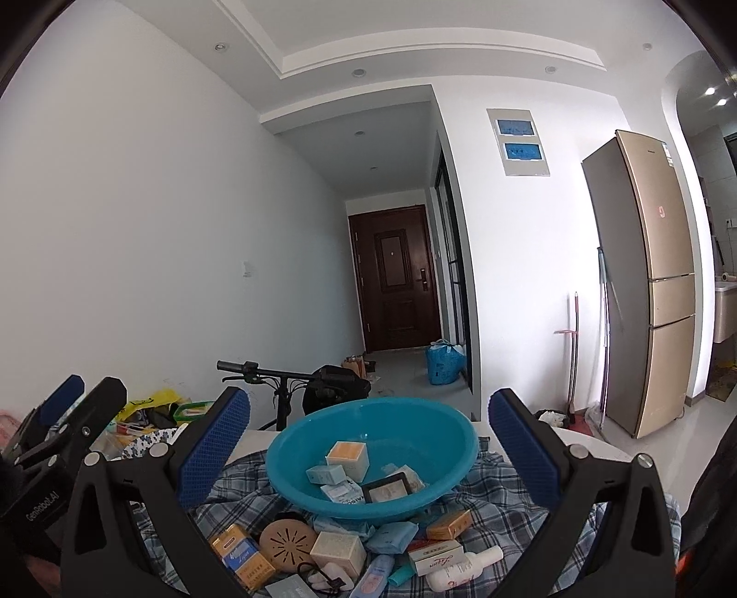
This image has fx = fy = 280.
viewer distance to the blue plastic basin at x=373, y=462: 0.49 m
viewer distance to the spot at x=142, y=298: 0.78 m
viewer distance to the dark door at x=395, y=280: 4.35 m
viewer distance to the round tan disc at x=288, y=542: 0.26 m
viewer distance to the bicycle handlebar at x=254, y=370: 0.90 m
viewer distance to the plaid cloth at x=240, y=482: 0.41 m
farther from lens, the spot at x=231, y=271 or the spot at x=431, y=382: the spot at x=431, y=382
